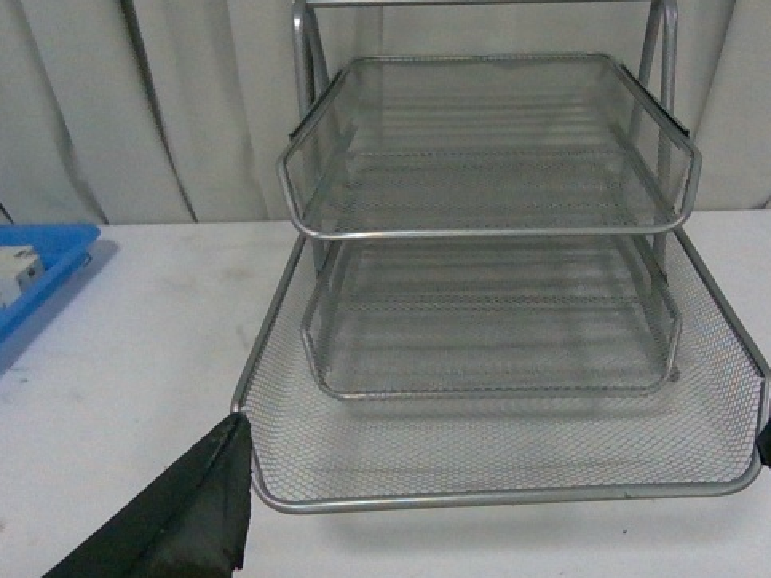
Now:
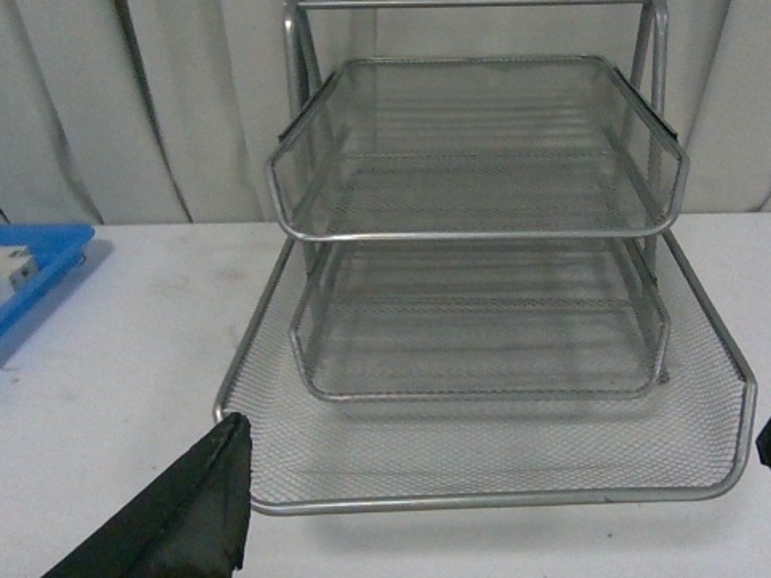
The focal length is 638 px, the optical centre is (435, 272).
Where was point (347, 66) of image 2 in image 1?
[353, 64]
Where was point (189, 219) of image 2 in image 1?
[194, 219]
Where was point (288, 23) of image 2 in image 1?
[296, 21]
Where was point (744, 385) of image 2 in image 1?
[762, 381]
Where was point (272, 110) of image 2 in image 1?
[277, 109]
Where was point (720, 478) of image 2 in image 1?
[739, 473]
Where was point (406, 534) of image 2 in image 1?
[420, 531]
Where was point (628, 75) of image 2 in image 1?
[635, 73]
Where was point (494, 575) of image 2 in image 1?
[509, 572]
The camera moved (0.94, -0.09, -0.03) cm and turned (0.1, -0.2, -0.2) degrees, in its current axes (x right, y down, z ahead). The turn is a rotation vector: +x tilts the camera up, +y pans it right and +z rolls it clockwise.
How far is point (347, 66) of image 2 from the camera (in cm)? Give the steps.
Same point in image 1: (353, 64)
Lens distortion: small
Corrected for the turn = (353, 64) rotated by (-0.1, 0.2, 0.2) degrees = (356, 65)
Shift in x = 356 - 347 = 9 px, too small to triangulate
Depth ≈ 63.6 cm
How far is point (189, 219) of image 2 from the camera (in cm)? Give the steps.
Same point in image 1: (194, 219)
Lens distortion: small
Corrected for the turn = (194, 219) rotated by (-0.1, 0.2, 0.2) degrees = (197, 219)
Shift in x = 197 - 189 = 8 px, too small to triangulate
Depth ≈ 72.8 cm
